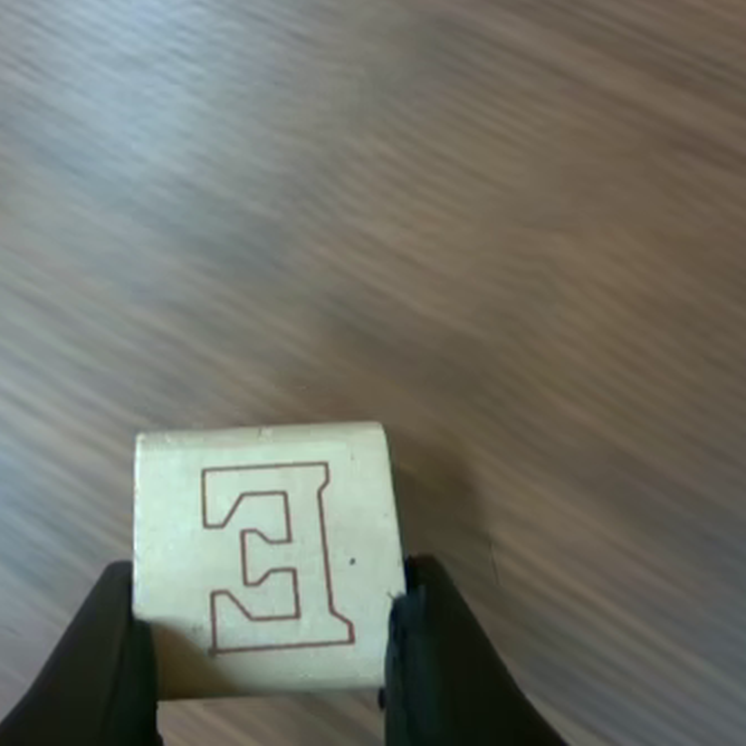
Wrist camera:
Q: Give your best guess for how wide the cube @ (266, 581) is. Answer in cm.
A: 3.3
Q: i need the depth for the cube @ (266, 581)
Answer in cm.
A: 8.8
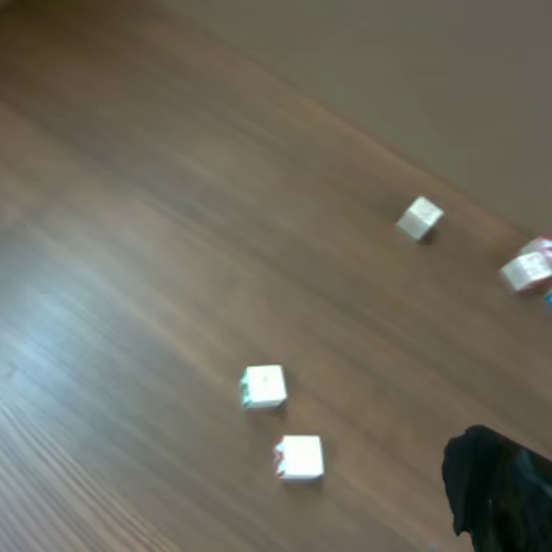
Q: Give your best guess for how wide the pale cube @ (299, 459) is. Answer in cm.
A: 3.8
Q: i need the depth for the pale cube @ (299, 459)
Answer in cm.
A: 39.5
